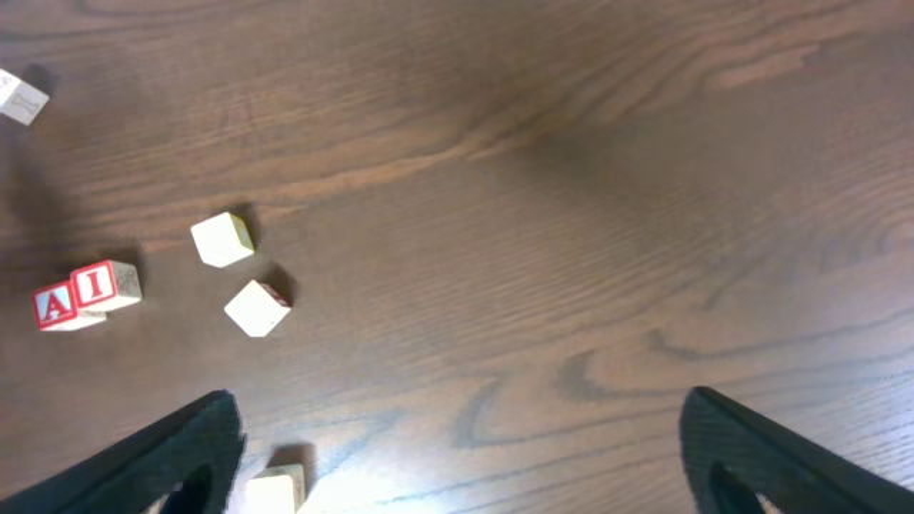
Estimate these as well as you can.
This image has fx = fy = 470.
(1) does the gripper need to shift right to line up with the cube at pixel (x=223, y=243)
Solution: No.
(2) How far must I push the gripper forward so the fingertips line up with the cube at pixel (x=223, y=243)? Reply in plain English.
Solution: Roughly 24.8 cm.
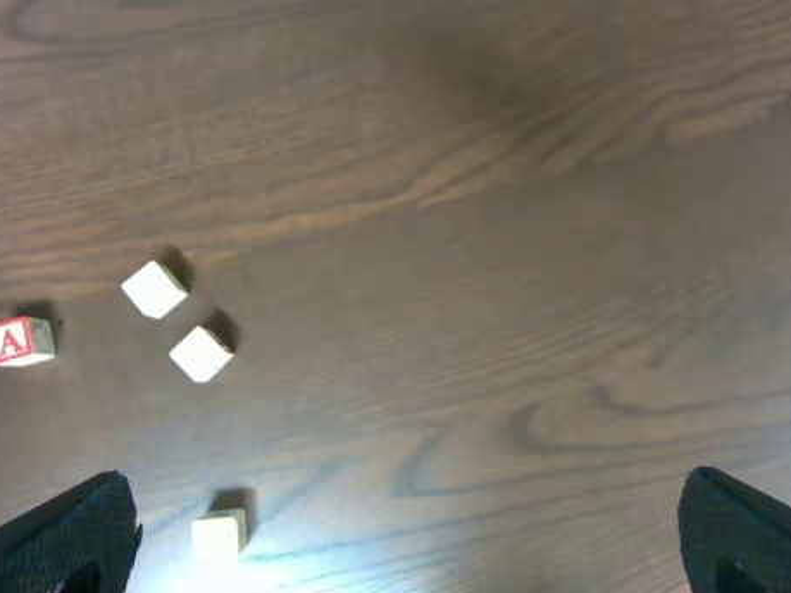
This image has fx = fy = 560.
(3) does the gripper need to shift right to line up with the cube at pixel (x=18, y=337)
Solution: No.
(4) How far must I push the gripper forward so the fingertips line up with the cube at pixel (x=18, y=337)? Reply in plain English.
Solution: Roughly 29.0 cm.
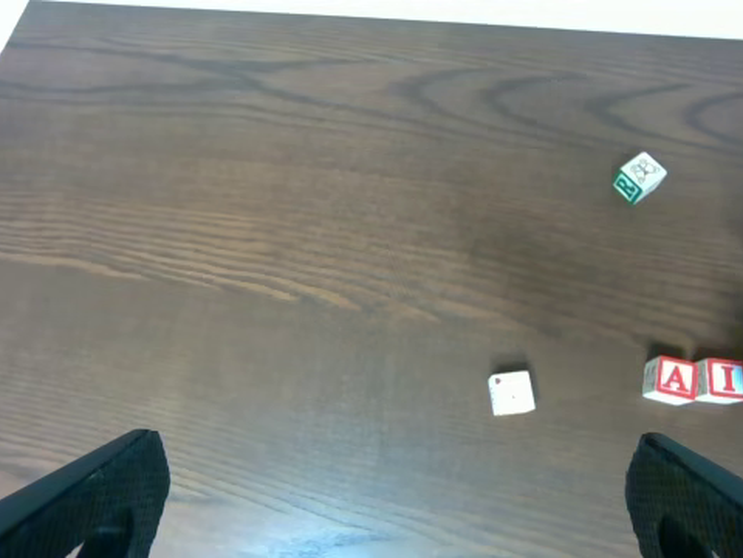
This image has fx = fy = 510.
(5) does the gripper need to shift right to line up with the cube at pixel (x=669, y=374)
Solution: Yes.
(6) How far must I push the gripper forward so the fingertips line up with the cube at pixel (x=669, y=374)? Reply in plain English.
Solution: Roughly 25.1 cm.
